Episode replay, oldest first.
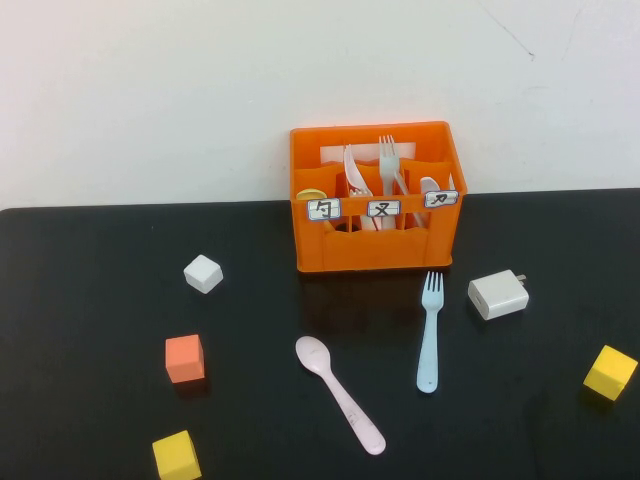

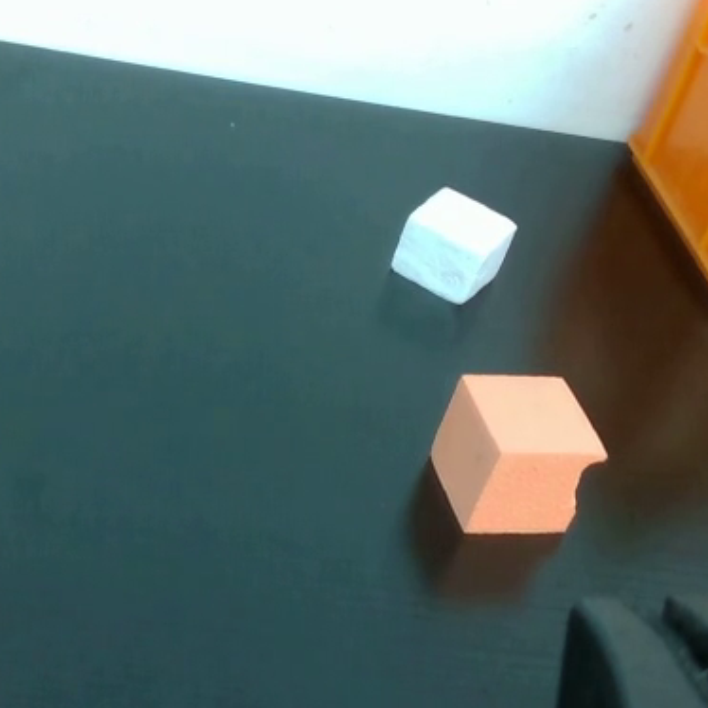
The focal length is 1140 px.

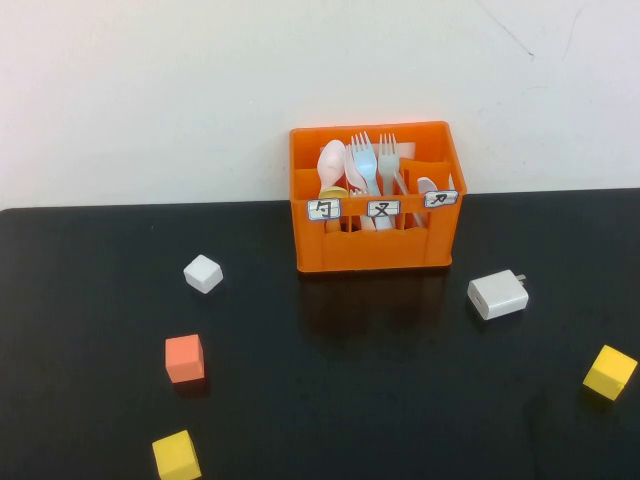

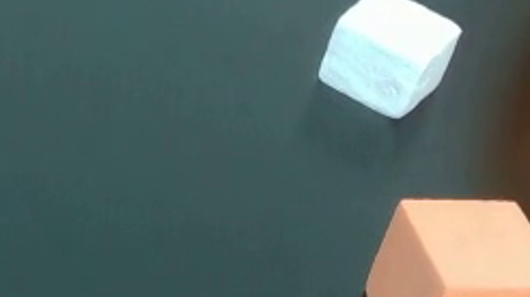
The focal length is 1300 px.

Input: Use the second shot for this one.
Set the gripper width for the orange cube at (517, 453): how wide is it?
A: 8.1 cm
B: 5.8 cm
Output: B: 5.8 cm
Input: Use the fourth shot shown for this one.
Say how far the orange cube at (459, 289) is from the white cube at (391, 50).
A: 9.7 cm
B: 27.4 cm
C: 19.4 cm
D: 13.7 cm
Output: D: 13.7 cm
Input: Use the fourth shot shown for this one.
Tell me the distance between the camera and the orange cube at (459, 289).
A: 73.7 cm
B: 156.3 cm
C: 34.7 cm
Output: C: 34.7 cm
